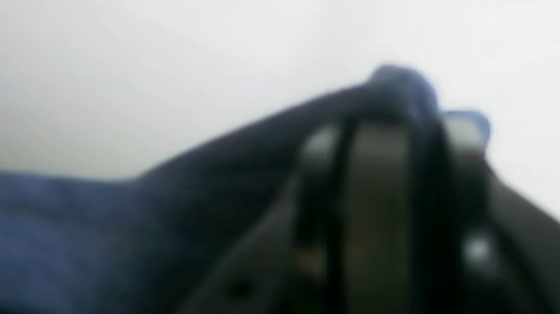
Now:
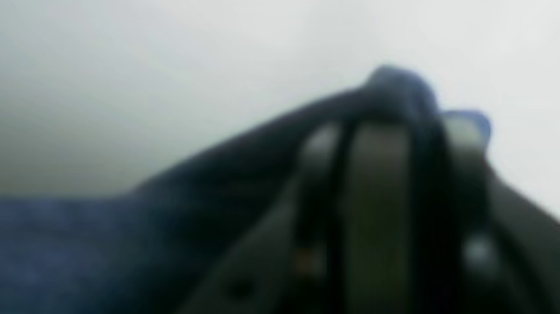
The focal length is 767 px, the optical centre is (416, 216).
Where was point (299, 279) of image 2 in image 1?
on the gripper
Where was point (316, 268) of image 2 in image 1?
on the gripper
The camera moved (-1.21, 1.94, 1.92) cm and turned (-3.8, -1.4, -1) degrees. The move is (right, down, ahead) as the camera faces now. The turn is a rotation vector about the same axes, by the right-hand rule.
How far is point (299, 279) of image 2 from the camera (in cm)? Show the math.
Same point in image 1: it moves with the camera, so can't triangulate
Depth ≈ 8.9 cm
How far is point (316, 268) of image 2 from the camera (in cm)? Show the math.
Same point in image 1: it moves with the camera, so can't triangulate
Depth ≈ 9.1 cm
